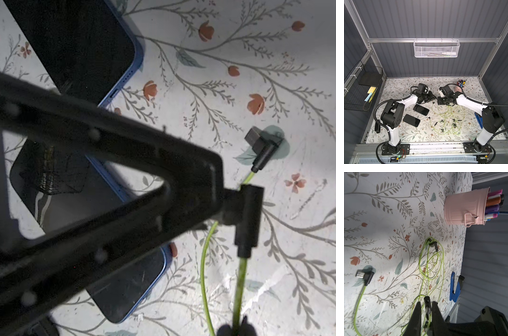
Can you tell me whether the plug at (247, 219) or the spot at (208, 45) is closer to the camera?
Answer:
the plug at (247, 219)
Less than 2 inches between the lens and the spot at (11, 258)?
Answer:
nope
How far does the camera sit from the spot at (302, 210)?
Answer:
6.6 inches
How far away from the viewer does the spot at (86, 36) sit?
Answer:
9.8 inches
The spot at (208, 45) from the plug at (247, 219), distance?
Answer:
5.7 inches
